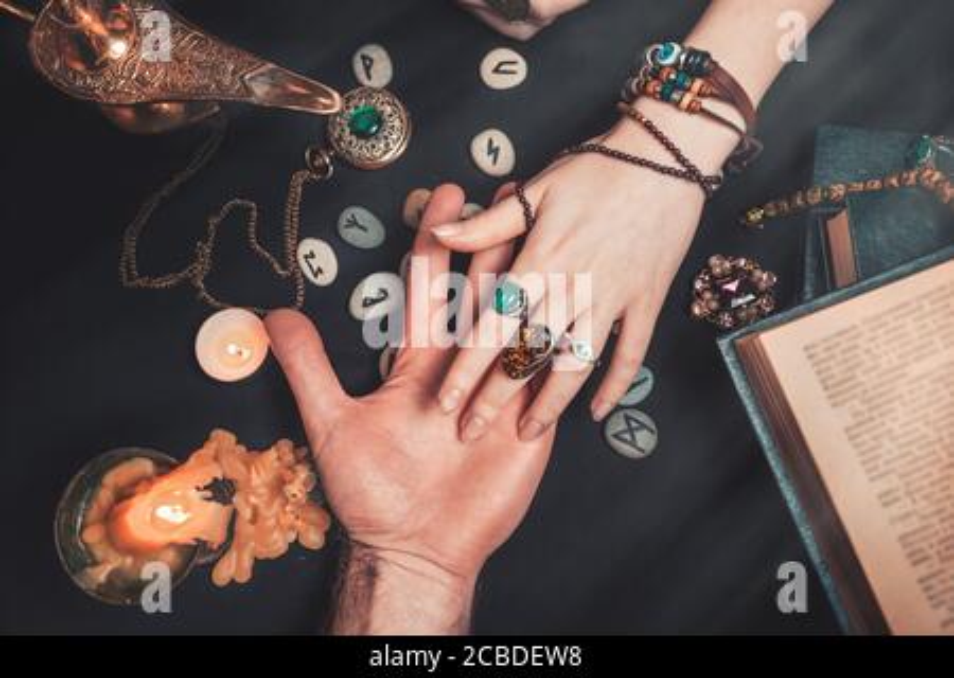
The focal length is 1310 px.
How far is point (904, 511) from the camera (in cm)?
58.5
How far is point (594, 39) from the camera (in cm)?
68.8
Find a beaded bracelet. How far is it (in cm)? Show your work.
Position in the image: (692, 92)
Endpoints: (643, 54), (762, 147)
Size in the image = √((762 - 643)² + (147 - 54)²) = 151 px
Physical size ≈ 7.5 cm
Depth = focal length · physical size / size in the image = 1310 · 7.5 / 151 = 65.1 cm
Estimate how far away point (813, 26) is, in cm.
68.2
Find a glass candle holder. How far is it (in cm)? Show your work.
Position in the image: (77, 526)
Endpoints: (100, 456), (124, 604)
Size in the image = √((124 - 100)² + (604 - 456)²) = 150 px
Physical size ≈ 7.3 cm
Depth = focal length · physical size / size in the image = 1310 · 7.3 / 150 = 63.8 cm
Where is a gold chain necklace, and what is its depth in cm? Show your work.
Position in the image: (348, 138)
Endpoints: (126, 287), (405, 111)
Size in the image = √((405 - 126)² + (287 - 111)²) = 330 px
Physical size ≈ 17.0 cm
Depth = focal length · physical size / size in the image = 1310 · 17.0 / 330 = 67.5 cm
